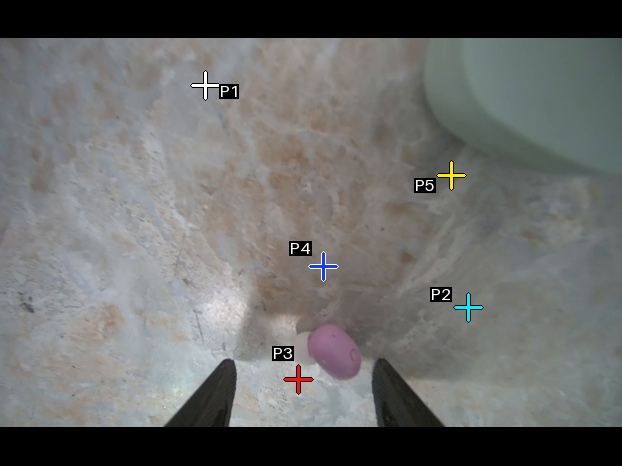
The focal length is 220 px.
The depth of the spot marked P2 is 8.4 centimeters.
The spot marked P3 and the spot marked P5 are 10.0 centimeters apart.
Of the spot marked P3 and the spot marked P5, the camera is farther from the spot marked P3.
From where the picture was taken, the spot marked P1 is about 7.2 centimeters away.
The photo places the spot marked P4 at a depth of 8.5 centimeters.
